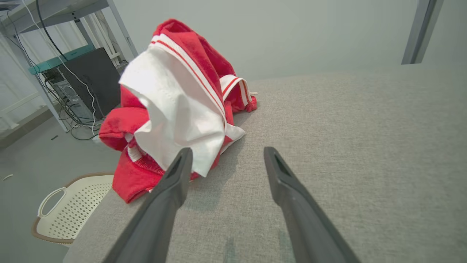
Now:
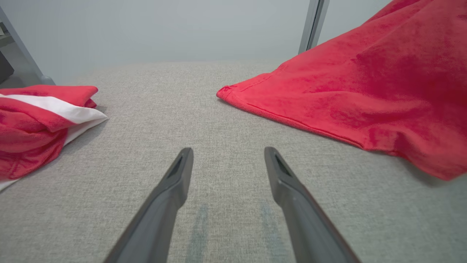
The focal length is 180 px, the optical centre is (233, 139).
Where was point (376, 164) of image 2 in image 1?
out of view
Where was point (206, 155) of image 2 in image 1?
[357, 172]
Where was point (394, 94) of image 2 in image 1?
out of view
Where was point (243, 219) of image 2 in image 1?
[420, 240]
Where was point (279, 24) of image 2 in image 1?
[380, 26]
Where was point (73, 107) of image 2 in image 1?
[234, 126]
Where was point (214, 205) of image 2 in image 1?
[383, 222]
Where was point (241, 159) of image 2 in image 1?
[398, 178]
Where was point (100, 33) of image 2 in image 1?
hidden
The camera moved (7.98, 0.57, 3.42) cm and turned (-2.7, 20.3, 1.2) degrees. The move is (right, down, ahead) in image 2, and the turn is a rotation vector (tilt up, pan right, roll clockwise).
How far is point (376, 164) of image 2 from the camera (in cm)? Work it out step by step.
In image 1: out of view, so can't triangulate
Estimated depth ≈ 16.4 cm
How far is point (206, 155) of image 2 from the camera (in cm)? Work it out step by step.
In image 1: (357, 172)
Lens distortion: small
With the camera's turn undone = (357, 172) rotated by (2.7, -20.3, -1.2) degrees = (279, 157)
Parallax in x = 279 - 206 = 73 px
Pixels from centre = 279 - 233 = 46 px
Depth = (focal length · move right - pixels from centre · move ahead) / parallax = (180 · 7.98 - 46 · 3.42) / 73 = (1436.4 - 157.32) / 73 = 1279.08 / 73 = 17.5 cm
